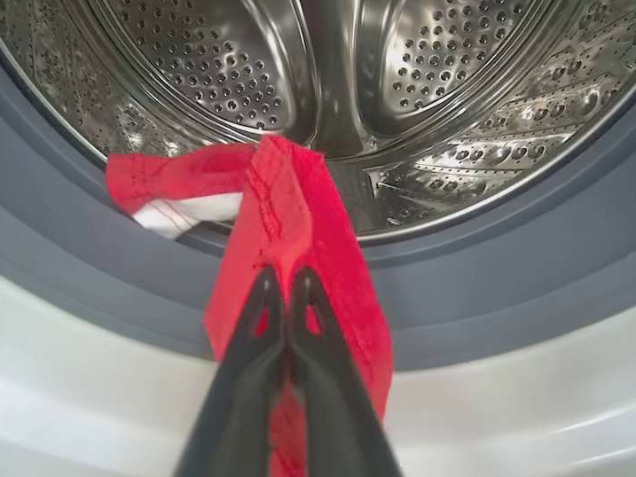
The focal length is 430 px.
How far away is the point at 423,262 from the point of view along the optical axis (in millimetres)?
212

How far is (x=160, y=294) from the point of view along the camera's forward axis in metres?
0.20

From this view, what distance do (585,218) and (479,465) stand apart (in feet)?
0.45

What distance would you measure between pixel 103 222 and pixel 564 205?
0.701ft

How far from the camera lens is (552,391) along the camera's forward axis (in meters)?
0.21

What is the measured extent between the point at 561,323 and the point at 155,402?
0.19 m

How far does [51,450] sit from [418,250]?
0.711 ft

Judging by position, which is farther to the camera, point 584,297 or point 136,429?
point 136,429

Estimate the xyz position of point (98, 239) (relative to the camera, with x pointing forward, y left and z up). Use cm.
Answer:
(20.7, 10.9, -0.1)

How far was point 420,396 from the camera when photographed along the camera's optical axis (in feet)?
0.70

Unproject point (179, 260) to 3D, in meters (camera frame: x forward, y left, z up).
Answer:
(0.222, 0.072, -0.012)

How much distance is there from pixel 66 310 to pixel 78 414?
0.08m

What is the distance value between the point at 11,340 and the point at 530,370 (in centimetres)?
24.0

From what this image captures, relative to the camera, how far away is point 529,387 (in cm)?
20.8

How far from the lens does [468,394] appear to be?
21.1 cm

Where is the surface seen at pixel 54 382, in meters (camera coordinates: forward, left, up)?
(0.206, 0.132, -0.073)

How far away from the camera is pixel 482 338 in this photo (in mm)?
186

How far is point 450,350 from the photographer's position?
0.629 ft

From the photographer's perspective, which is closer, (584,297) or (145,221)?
(584,297)

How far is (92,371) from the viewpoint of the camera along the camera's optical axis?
0.20m
